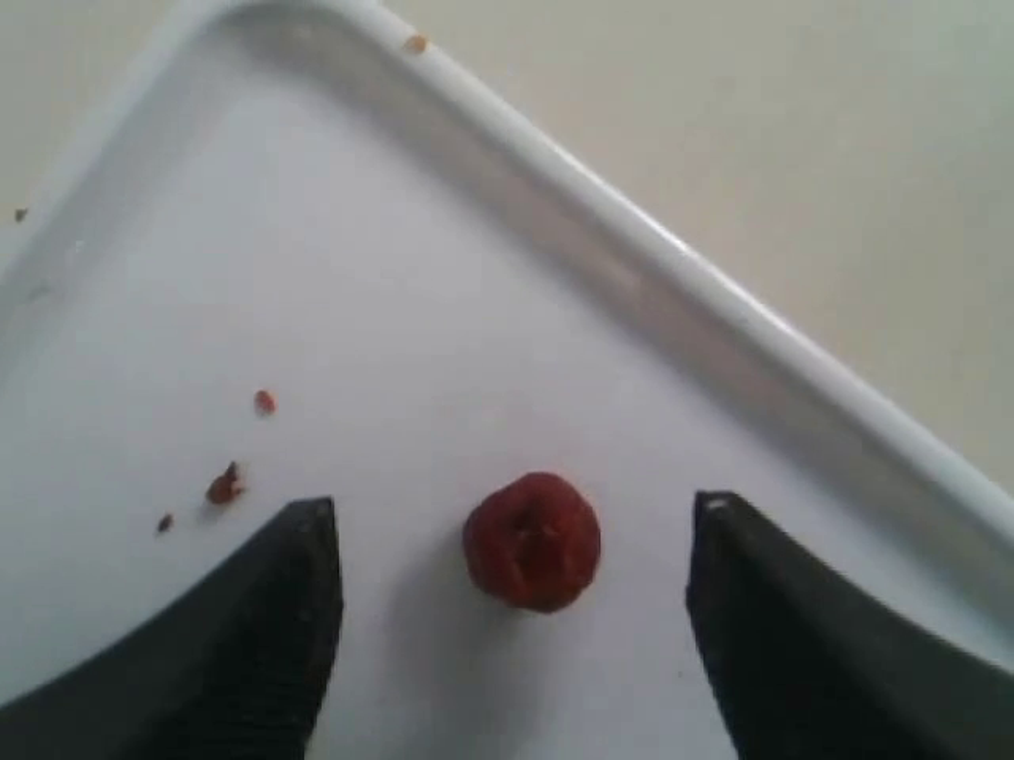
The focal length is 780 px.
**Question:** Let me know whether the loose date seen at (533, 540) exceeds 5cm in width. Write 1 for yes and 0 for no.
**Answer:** 0

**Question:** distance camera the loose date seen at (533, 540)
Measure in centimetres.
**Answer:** 13.6cm

